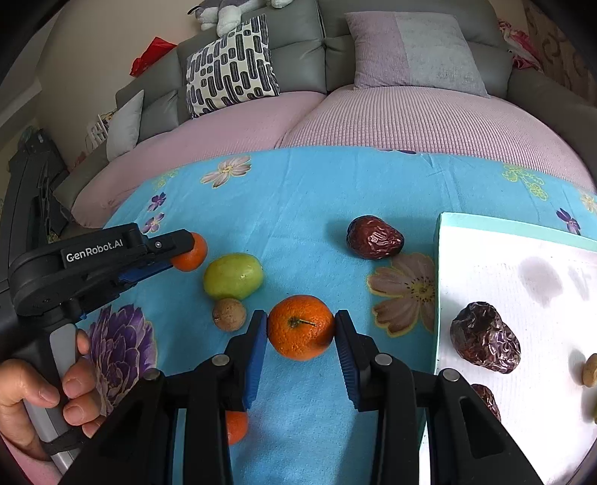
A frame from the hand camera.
Would you say the spot at pixel (269, 432) or the spot at pixel (493, 231) is farther from the camera? The spot at pixel (493, 231).
What distance is the spot at pixel (268, 415) from the camera at? A rough figure will do. Don't use digits. Eleven centimetres.
How far into the scene is the green fruit located at (232, 276), counting from the camera? A rough figure will do. Don't use digits. Seventeen centimetres.
How far does the camera sit from the spot at pixel (451, 160)? A rough figure will do. Don't use digits. Twenty-four centimetres.
distance from camera to the spot at pixel (412, 262)? A rough figure will do. Don't use digits. Seventeen centimetres.
How far from the camera would you say the spot at pixel (234, 188) is? A rough figure will do. Don't use digits. Thirty centimetres.
What's the camera's distance to the spot at pixel (303, 65)? A rough figure will do. Don't use digits. Sixty-nine centimetres.
Using depth, how far is the spot at pixel (268, 415) from the green fruit located at (232, 276)? A rough figure will do. Don't use digits. Ten centimetres.
